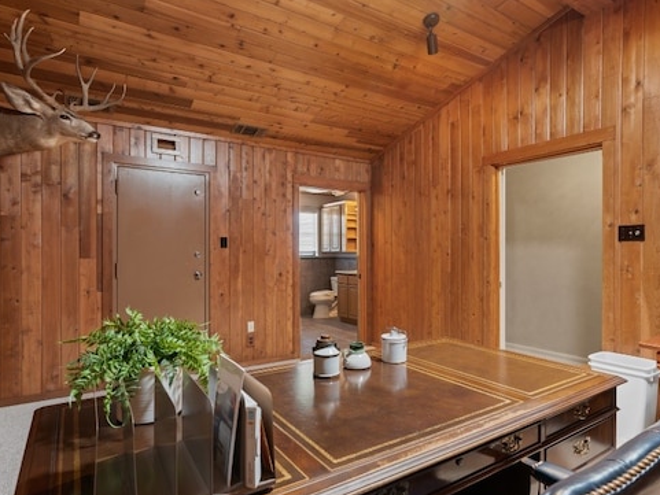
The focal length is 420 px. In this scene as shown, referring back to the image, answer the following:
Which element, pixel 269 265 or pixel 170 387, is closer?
pixel 170 387

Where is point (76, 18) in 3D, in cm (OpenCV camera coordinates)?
(-165, -149, 290)

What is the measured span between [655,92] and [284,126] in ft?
10.3

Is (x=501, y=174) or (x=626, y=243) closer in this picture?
(x=626, y=243)

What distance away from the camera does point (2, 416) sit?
3240 millimetres

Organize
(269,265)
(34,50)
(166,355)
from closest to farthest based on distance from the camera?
1. (166,355)
2. (34,50)
3. (269,265)

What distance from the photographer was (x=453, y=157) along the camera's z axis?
14.4ft

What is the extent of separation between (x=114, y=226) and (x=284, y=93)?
194 cm

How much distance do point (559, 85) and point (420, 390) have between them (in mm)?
3208

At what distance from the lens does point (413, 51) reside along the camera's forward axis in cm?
368

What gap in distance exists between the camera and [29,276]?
3.58 metres

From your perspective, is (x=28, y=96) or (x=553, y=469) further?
(x=28, y=96)

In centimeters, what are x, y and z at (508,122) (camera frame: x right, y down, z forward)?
(166, -116, 390)

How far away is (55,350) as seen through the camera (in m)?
3.65

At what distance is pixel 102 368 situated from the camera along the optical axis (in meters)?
1.03

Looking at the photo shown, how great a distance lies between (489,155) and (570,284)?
1.78m

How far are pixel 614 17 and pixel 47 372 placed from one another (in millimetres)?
5323

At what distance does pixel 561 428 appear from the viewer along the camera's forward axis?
4.59 feet

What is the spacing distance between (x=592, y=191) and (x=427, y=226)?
1.75 m

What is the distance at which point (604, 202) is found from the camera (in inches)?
128

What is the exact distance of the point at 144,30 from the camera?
10.1 feet

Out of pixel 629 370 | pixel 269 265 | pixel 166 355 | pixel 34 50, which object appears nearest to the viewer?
pixel 166 355

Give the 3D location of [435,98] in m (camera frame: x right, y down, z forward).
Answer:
(1.10, -1.54, 4.39)
